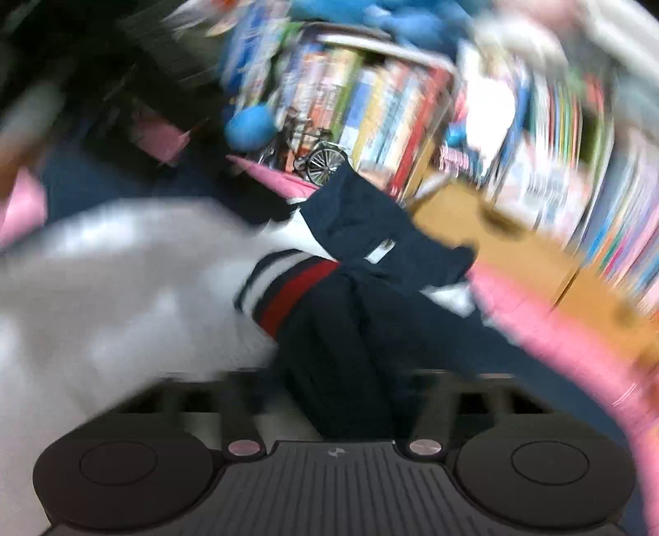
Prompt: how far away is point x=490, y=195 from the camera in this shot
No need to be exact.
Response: 0.34 metres

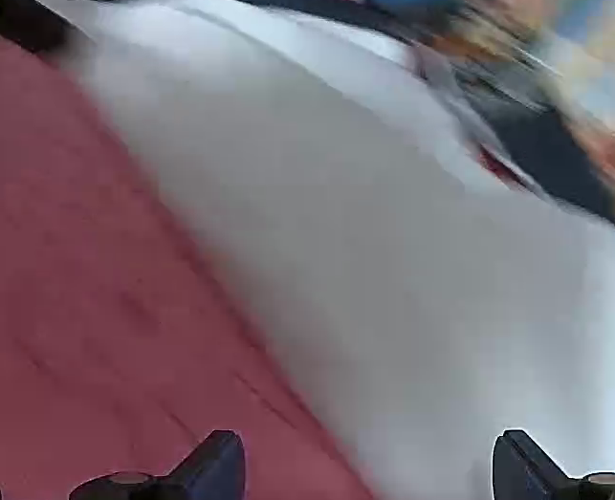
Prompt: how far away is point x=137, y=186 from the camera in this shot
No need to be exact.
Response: 0.24 metres

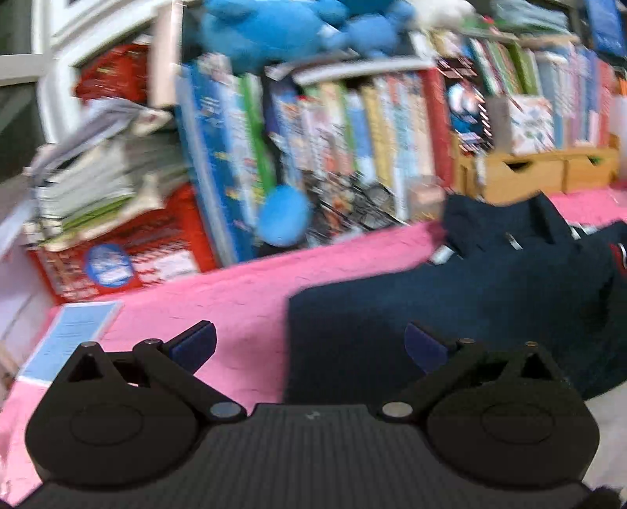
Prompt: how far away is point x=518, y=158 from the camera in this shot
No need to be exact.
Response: 0.36 metres

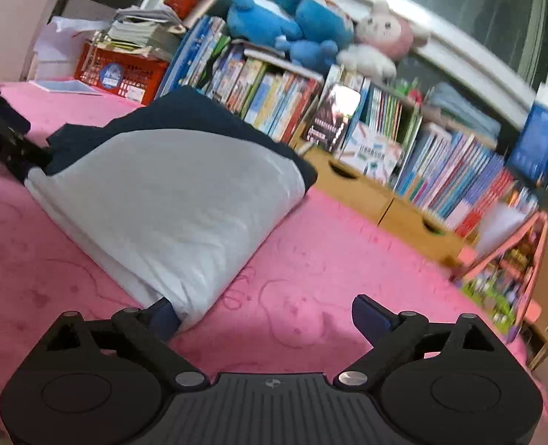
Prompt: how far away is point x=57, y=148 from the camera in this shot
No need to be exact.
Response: 0.20 metres

